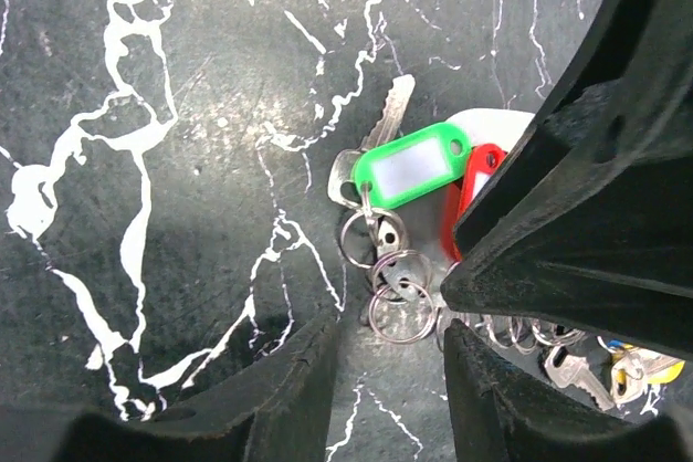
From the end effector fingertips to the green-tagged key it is 5.5 centimetres.
